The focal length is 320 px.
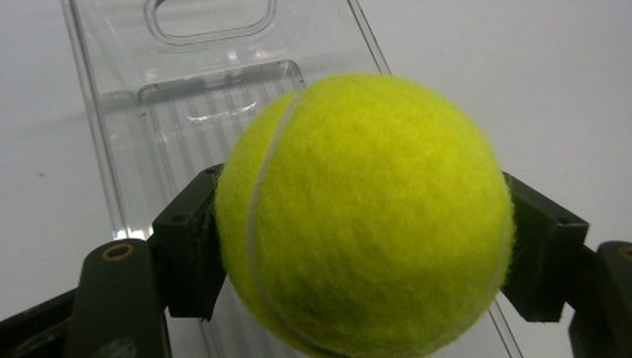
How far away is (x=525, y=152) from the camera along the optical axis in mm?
222

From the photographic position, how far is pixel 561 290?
7.5 cm

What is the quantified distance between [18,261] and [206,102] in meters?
0.117

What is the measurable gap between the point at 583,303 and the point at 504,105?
19.5 cm

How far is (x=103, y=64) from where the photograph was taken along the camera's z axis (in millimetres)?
181

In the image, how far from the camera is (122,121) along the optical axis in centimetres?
17.4

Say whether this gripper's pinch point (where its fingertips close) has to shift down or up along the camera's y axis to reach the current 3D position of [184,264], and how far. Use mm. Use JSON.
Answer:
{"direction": "down", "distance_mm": 17}

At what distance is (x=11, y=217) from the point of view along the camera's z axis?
151 millimetres

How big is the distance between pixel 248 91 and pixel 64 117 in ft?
0.318

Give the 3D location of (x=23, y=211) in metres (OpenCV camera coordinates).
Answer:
(-0.140, 0.015, 0.153)

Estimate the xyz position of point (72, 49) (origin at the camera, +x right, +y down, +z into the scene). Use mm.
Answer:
(-137, -73, 180)

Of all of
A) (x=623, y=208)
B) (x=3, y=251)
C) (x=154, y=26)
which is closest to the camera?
(x=3, y=251)

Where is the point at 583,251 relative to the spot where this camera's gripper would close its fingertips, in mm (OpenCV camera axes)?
(50, 14, -39)

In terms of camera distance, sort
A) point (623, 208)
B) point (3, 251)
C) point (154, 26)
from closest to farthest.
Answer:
point (3, 251), point (154, 26), point (623, 208)

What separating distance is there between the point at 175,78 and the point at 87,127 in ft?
0.174

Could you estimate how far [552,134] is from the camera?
232 millimetres

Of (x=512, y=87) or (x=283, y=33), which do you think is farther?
(x=512, y=87)

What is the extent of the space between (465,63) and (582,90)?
102mm

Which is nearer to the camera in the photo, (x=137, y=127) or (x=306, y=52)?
(x=137, y=127)

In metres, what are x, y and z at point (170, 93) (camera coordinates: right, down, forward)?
(-0.083, -0.049, 0.184)

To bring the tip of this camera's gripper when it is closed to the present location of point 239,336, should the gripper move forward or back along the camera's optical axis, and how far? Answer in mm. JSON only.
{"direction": "forward", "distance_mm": 46}

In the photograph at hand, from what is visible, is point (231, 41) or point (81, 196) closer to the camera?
point (81, 196)

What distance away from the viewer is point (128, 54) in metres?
0.185

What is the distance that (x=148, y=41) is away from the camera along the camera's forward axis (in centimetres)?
19.0

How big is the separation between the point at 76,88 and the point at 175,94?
1.99 inches

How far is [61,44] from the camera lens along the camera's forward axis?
180 millimetres

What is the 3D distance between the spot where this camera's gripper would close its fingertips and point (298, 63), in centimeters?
12.4
